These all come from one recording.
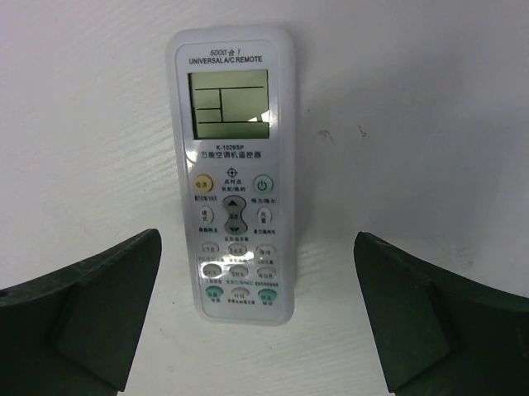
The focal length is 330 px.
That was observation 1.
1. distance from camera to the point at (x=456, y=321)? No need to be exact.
71 mm
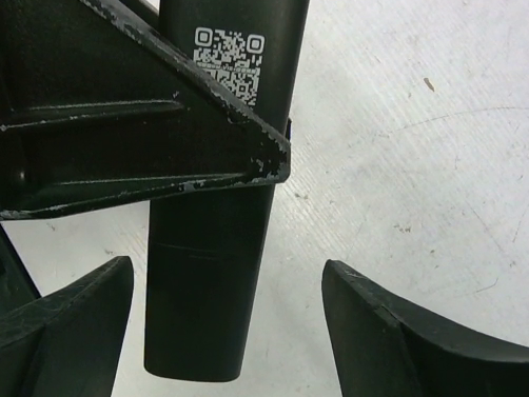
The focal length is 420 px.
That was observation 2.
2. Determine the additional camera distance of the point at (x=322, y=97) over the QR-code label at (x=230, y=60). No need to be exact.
208 mm
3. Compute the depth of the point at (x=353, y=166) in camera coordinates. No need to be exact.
321 mm
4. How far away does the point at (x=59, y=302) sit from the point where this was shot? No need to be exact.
95 mm
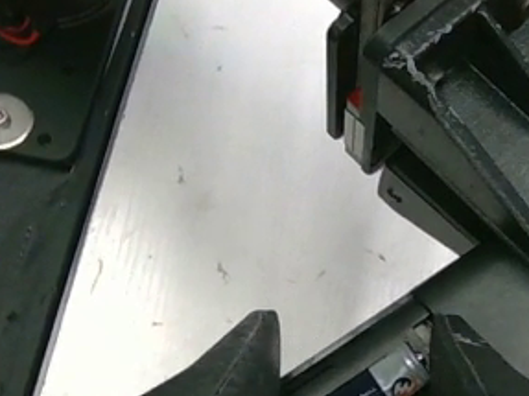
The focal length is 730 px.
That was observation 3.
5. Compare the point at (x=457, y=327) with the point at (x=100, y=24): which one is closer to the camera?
the point at (x=457, y=327)
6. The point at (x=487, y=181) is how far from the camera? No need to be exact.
142 mm
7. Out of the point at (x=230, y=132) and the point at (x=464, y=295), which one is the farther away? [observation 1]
the point at (x=230, y=132)
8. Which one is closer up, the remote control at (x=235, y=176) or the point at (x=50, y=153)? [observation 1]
the remote control at (x=235, y=176)
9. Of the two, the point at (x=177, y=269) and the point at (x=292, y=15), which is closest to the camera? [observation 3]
the point at (x=177, y=269)
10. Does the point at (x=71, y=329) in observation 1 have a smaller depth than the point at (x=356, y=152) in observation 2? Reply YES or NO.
YES
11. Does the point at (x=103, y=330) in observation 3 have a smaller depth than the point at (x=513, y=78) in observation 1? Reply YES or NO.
NO
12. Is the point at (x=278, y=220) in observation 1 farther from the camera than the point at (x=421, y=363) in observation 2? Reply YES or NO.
YES
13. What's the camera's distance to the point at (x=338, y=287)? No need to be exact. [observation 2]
126 mm
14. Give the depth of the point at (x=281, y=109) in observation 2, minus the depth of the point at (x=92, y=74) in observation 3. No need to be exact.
-254 mm
